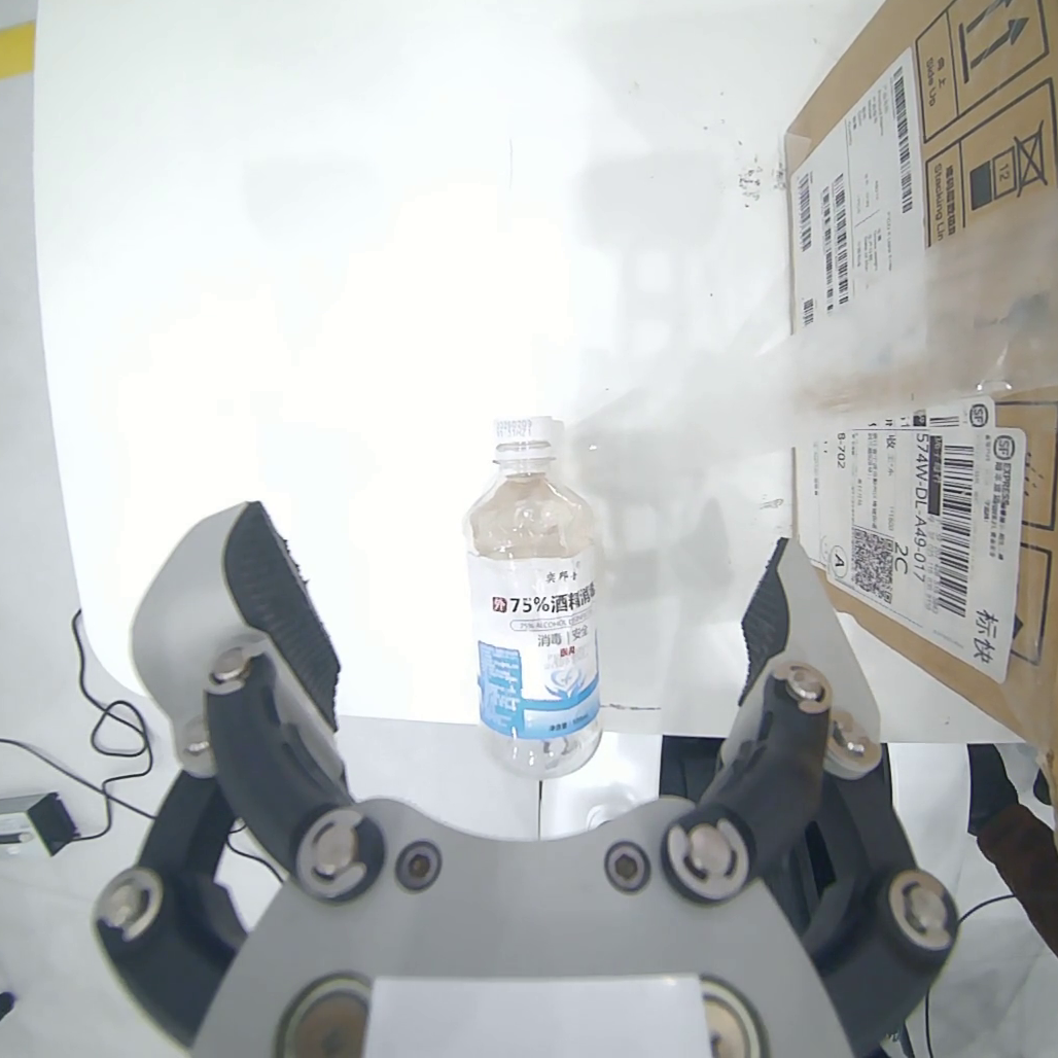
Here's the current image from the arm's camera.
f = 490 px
The camera is separated from the bottle by 22.8 centimetres.
Between the box at column 1006, row 196 and the blue-and-white label, the one more in the foreground is the box.
The physical width of the bottle comes out to 6.0 centimetres.
